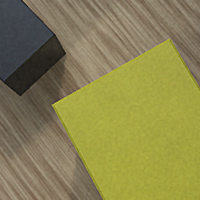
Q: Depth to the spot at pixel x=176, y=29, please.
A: Looks like 0.212 meters.
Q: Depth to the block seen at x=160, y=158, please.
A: Looks like 0.145 meters.
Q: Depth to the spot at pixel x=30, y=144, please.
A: Looks like 0.209 meters.
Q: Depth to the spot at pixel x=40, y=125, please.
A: Looks like 0.210 meters.
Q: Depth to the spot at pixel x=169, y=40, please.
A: Looks like 0.151 meters.
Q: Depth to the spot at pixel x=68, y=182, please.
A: Looks like 0.205 meters.
